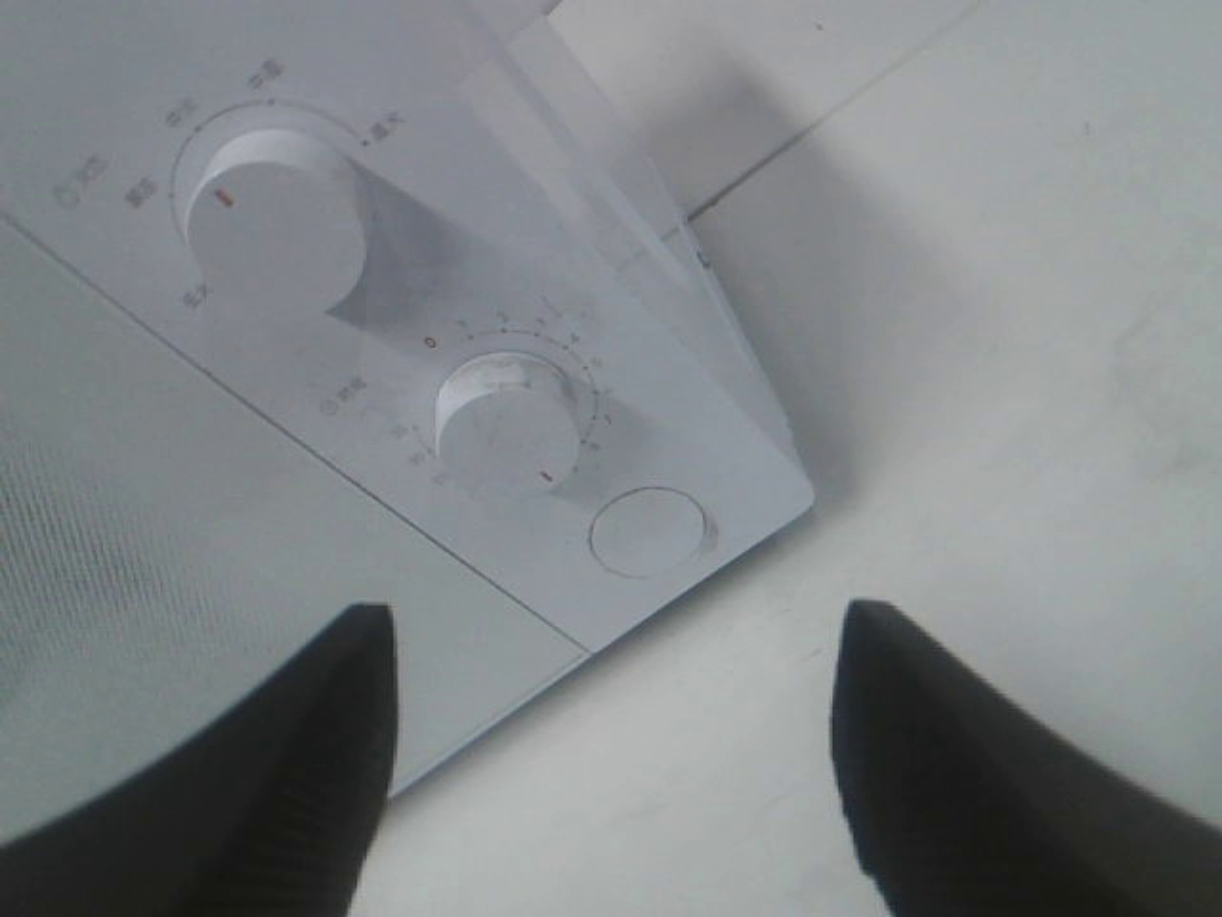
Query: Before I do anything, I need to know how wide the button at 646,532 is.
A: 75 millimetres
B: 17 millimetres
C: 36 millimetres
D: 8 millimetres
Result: C
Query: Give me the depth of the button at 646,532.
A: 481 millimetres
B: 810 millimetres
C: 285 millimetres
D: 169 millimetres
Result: C
